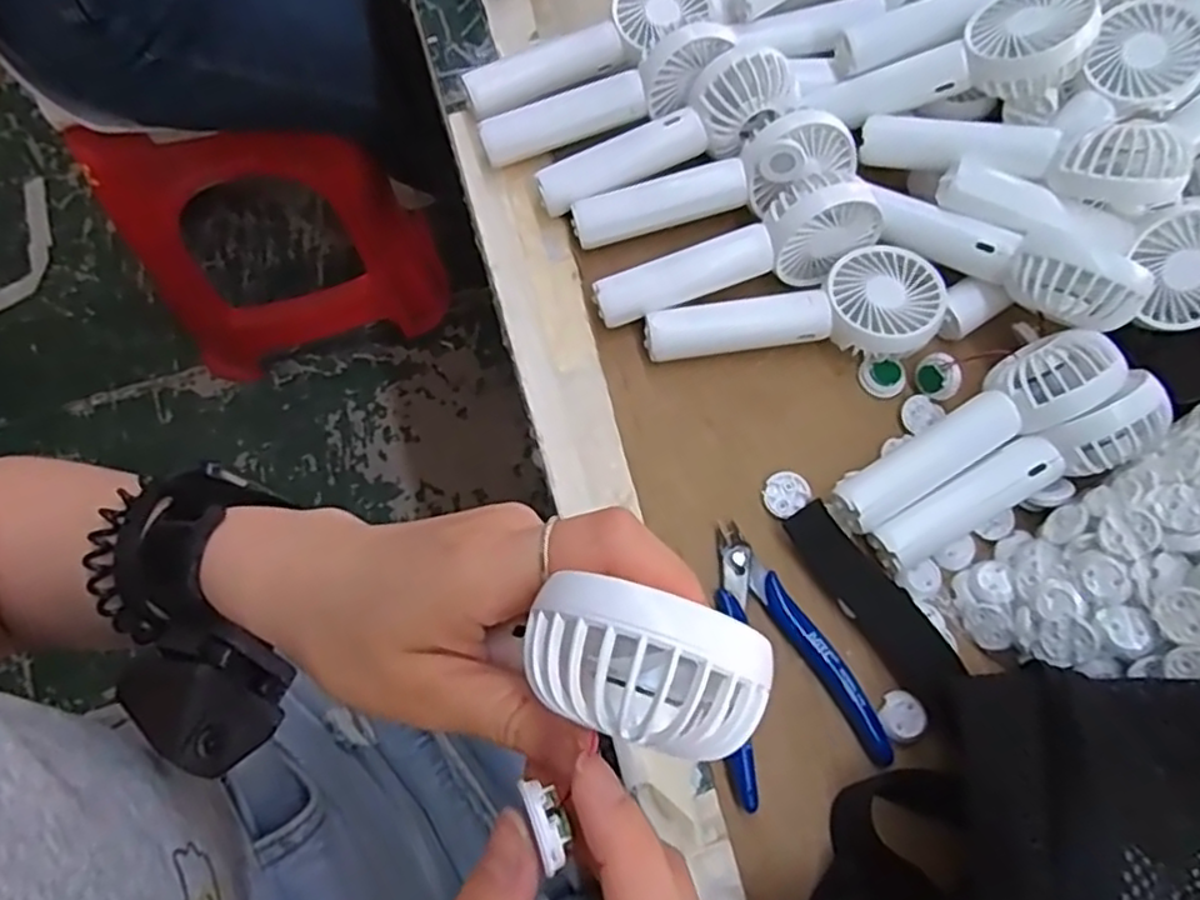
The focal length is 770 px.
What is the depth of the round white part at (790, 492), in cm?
36.8
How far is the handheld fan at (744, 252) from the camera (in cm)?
37.7
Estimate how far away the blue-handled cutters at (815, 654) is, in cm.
34.4
